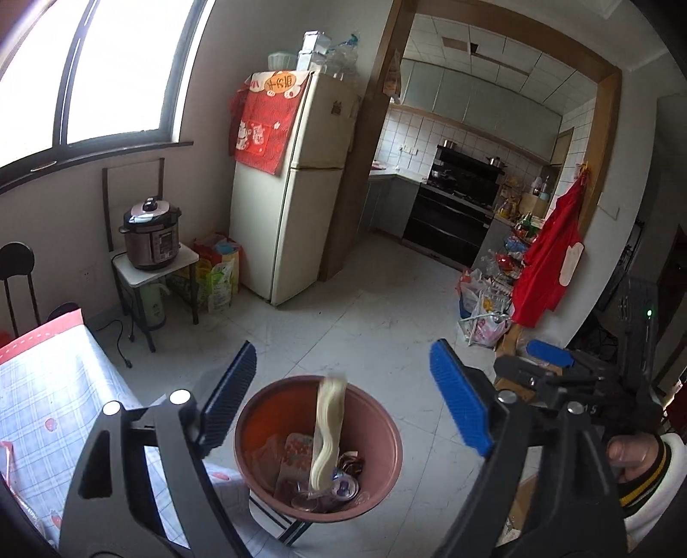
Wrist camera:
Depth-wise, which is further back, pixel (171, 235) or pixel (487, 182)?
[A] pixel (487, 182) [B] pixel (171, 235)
A
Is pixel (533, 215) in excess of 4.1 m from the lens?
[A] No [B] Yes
A
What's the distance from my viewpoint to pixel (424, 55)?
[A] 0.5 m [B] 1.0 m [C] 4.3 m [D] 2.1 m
D
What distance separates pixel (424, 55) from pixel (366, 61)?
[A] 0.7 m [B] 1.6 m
B
